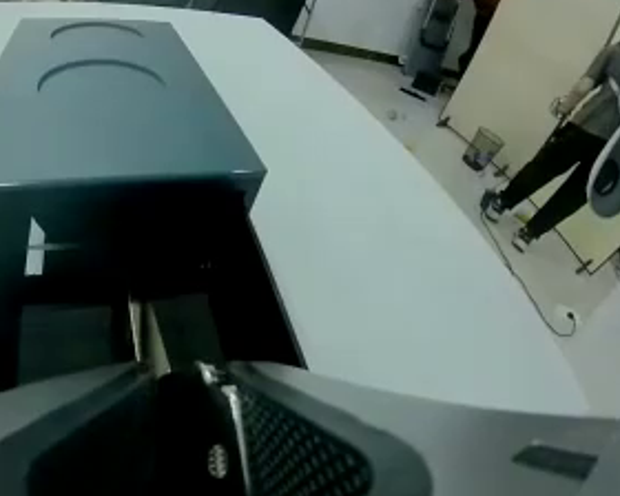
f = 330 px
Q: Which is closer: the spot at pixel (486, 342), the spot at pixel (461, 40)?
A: The spot at pixel (486, 342)
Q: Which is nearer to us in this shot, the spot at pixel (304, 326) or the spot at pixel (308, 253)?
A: The spot at pixel (304, 326)
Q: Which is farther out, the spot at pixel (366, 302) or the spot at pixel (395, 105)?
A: The spot at pixel (395, 105)
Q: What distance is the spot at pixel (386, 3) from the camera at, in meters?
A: Approx. 3.805 m
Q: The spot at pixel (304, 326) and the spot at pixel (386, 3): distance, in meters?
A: Approx. 4.864 m
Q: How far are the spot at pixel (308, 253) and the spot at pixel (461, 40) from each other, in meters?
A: Approx. 6.199 m
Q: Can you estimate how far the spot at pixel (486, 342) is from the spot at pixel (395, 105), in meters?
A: Approx. 3.604 m
